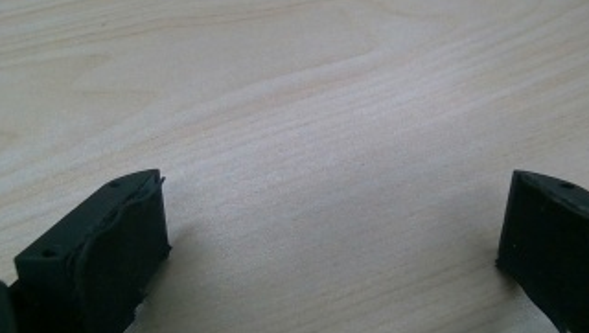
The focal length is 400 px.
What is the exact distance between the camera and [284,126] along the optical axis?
4.70 inches

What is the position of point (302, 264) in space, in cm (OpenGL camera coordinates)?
(0.2, -2.5, -10.0)

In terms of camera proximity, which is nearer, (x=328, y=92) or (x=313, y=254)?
(x=313, y=254)

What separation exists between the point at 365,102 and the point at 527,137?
0.158ft

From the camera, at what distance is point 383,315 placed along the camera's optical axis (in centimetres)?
9.4

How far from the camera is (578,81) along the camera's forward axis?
12.5 cm

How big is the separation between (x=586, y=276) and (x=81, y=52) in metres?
0.15

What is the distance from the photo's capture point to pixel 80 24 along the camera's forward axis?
14.1 centimetres

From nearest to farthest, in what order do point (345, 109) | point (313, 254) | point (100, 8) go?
1. point (313, 254)
2. point (345, 109)
3. point (100, 8)

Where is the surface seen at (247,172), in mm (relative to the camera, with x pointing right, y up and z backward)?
(-13, -2, -113)

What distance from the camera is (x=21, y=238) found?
0.345 ft

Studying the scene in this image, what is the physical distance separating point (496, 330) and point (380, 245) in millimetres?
33

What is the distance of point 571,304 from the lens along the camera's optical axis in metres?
0.07

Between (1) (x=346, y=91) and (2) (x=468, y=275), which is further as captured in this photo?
(1) (x=346, y=91)

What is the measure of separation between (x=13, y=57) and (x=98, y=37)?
0.092 ft

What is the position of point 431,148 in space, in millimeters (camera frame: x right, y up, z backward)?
(39, 5, -115)

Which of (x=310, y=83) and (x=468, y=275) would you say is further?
(x=310, y=83)

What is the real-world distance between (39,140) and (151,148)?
3.5cm

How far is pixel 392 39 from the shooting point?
0.14 metres

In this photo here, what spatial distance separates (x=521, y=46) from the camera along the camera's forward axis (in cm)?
13.2

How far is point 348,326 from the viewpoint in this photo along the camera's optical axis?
0.09 metres

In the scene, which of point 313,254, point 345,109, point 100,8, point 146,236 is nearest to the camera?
point 146,236
